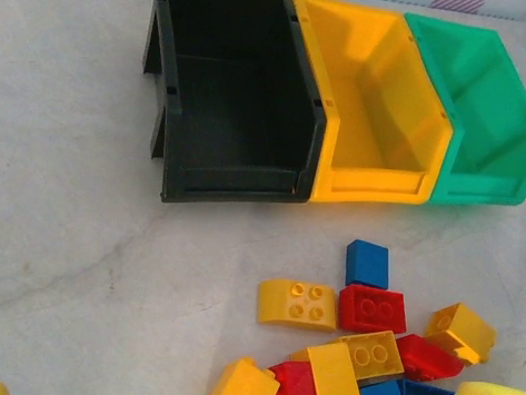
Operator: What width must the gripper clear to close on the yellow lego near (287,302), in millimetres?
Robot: 33 mm
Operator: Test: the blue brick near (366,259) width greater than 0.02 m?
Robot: yes
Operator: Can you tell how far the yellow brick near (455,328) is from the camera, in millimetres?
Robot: 344 mm
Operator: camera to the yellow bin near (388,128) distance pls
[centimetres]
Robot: 42 cm
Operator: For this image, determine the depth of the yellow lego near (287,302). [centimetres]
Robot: 32 cm
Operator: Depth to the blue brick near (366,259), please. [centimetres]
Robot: 36 cm
